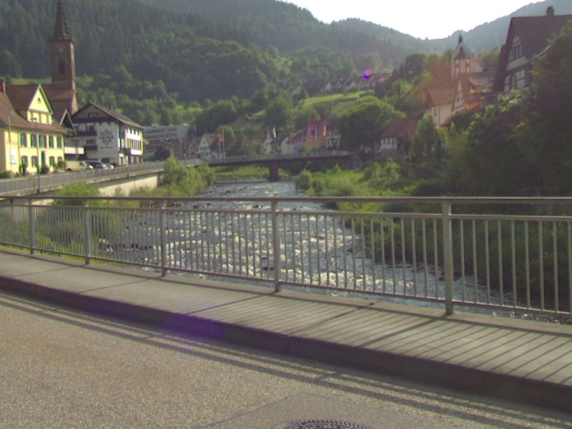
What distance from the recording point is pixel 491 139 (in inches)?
1950

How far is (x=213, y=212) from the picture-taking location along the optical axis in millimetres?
9435

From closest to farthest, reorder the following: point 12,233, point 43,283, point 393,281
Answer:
point 393,281, point 43,283, point 12,233

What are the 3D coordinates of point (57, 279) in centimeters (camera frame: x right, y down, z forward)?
(-368, 103, 1071)

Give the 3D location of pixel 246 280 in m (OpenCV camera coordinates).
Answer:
(-0.54, 0.86, 9.10)

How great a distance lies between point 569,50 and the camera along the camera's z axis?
1644 inches

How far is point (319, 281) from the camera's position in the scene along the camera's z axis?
822 cm

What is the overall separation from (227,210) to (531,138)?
129ft

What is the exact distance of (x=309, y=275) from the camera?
27.3 ft

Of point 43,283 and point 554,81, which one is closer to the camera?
point 43,283

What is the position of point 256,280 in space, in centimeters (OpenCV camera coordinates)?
(-41, 84, 894)

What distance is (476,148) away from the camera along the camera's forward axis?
4814cm

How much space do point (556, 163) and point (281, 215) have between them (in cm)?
3918

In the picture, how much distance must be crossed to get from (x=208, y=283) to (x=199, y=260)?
14.1 inches

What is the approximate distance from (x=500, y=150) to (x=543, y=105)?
7434 millimetres

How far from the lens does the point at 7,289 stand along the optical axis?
35.2 ft

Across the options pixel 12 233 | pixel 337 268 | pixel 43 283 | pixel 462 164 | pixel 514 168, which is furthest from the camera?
pixel 462 164

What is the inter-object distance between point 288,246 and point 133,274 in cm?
325

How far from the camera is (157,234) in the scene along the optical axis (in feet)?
34.2

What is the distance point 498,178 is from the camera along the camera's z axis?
2120 inches

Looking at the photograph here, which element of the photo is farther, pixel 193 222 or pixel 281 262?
pixel 193 222

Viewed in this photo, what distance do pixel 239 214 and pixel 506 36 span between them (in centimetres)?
6158
